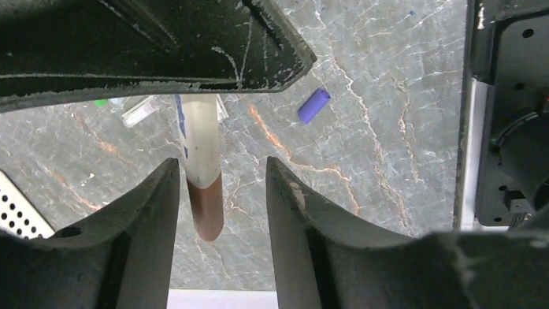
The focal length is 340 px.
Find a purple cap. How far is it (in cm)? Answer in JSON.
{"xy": [315, 103], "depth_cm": 28.3}
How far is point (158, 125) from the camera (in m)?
0.337
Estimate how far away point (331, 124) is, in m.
0.298
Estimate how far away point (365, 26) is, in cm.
24.7
